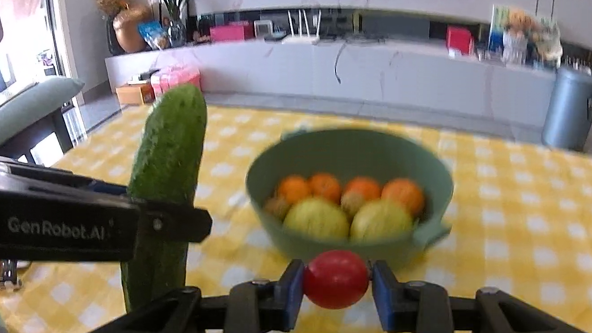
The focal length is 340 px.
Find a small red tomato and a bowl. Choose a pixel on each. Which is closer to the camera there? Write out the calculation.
Small red tomato: at (336, 279), depth ≈ 12.9 cm
Bowl: at (259, 185), depth ≈ 32.5 cm
Compare the depths: 12.9 < 32.5
Closer to the camera: small red tomato
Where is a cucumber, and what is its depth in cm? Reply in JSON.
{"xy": [168, 173], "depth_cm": 15.0}
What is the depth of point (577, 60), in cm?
148.0
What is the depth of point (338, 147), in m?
0.396
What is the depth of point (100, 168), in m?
0.474
